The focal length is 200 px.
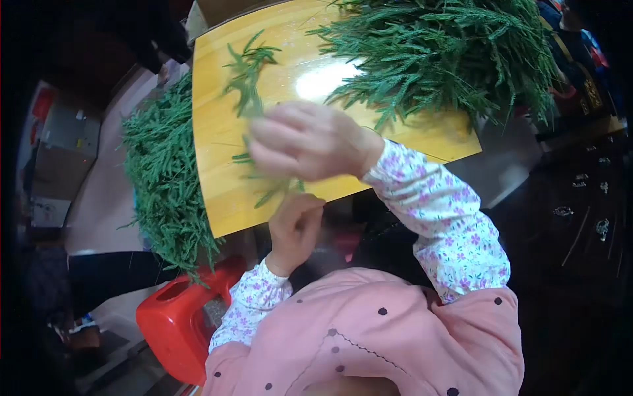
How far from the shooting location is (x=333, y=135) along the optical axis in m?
0.170

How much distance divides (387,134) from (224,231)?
14.05 inches

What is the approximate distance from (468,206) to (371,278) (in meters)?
0.202

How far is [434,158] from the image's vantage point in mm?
351

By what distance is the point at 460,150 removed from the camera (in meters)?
0.350

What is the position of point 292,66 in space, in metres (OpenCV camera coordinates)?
(-0.072, -0.279, 0.348)

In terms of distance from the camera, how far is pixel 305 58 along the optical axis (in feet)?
1.161

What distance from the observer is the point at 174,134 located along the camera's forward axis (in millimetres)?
449

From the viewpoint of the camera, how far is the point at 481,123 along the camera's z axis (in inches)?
32.04

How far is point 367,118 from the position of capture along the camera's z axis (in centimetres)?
35.8

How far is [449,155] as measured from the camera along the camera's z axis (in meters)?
0.350

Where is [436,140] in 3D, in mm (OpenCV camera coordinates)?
(219, -123, 351)

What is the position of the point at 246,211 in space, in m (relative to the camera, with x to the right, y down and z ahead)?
(-0.146, 0.018, 0.349)

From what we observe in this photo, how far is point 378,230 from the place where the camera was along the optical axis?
0.429 metres
